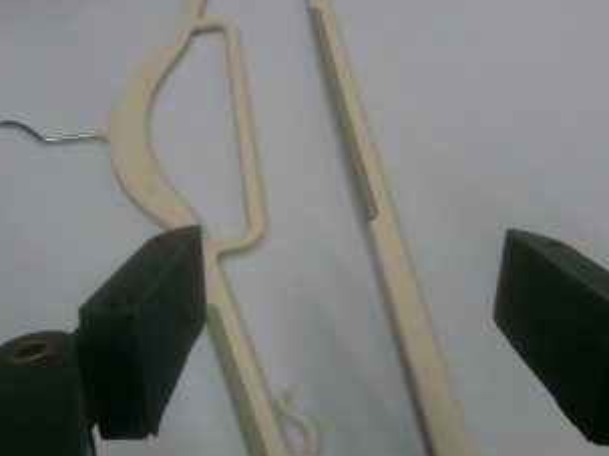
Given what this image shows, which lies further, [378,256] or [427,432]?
[378,256]

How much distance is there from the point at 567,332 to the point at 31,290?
0.632ft

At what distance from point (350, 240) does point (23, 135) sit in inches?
6.81

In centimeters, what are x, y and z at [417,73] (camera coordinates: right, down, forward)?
(6.2, -8.5, 23.8)

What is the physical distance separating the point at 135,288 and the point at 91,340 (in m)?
0.010

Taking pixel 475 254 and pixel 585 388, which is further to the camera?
pixel 475 254

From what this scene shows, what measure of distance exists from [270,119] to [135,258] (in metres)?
0.153

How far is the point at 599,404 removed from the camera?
7.0 cm

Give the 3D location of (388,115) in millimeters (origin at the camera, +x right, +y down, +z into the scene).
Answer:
(44, -58, 224)

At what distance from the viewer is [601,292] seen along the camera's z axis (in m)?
0.071

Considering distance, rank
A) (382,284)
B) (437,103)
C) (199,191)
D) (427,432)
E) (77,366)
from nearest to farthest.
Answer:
(77,366) → (427,432) → (382,284) → (199,191) → (437,103)

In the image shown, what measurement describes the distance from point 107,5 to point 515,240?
279 mm

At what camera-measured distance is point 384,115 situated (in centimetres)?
22.4

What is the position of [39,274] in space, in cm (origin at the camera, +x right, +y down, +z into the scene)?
(-11.3, 2.0, 18.6)

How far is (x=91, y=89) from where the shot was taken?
23.4 cm

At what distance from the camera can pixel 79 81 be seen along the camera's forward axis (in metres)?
0.237

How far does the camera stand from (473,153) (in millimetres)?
213

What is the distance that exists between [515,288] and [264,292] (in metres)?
0.108

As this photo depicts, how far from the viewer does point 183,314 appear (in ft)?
0.278

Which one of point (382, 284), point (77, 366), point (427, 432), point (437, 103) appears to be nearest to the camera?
point (77, 366)

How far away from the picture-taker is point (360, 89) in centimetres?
23.3

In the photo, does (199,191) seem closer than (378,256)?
No

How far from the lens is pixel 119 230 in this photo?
0.640ft
